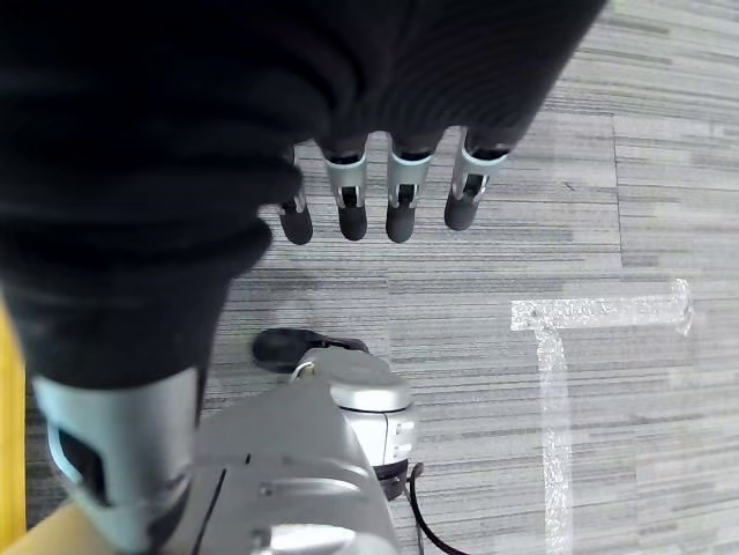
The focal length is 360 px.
> distance camera pixel x=478, y=223
(in cm) Number only.
63.9
> Which one is closer up, pixel x=104, y=407 or pixel x=469, y=294?
pixel x=104, y=407
> Say the depth of pixel x=398, y=221. (in cm) Number only.
18.7
> Guess how far pixel x=508, y=304 is from the lens. (in cm) Number only.
64.0
> Depth reading at pixel x=557, y=74? (in cm) Number only.
7.9
> If I'm looking through this camera, how far away is pixel x=35, y=496? (in cm) Number only.
51.2
> How far do you reckon pixel x=398, y=221 is from pixel x=478, y=223? (in cm) Number only.
50.2
